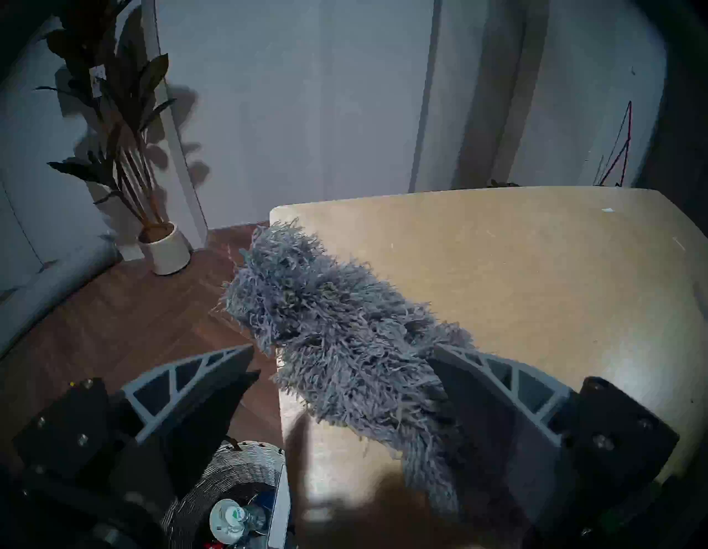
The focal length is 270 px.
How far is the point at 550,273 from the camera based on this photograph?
1.031 ft

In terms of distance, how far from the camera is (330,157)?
143.5 centimetres

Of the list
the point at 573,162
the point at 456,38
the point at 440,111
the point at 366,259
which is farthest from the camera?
the point at 573,162

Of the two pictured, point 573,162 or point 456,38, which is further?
point 573,162

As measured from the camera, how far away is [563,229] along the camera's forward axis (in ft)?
1.28

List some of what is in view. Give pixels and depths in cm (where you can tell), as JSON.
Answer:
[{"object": "wooden table", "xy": [536, 269], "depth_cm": 32.0}, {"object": "thin book", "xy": [282, 498]}, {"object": "wicker basket", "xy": [244, 460], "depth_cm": 56.2}, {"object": "clear bottle", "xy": [229, 516]}]

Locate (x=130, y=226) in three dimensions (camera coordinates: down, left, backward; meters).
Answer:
(-0.253, 1.191, -1.324)

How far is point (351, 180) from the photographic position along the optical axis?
5.111 feet

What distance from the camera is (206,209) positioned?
1603 mm

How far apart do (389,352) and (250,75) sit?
1546 millimetres

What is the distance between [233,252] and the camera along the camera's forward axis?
1.52 meters

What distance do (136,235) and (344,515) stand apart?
5.673 ft

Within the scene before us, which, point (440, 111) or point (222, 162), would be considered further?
point (440, 111)

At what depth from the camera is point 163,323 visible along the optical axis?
3.717ft

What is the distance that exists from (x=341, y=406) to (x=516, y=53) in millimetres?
2220

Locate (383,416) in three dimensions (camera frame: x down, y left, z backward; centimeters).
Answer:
(9.2, -2.3, -16.8)

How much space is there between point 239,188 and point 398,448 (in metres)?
1.69

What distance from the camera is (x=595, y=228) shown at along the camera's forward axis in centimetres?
40.0
